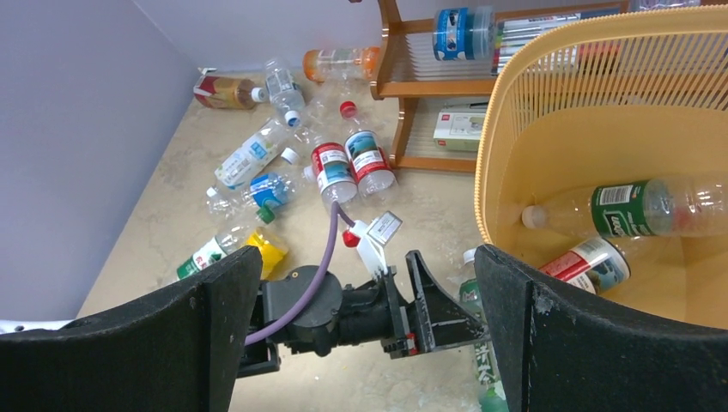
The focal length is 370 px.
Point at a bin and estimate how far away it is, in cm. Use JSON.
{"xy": [608, 115], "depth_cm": 38.0}
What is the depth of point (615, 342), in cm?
6.4
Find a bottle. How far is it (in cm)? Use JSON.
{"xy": [673, 205], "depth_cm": 37.0}
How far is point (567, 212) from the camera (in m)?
0.466
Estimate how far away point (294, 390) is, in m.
0.559
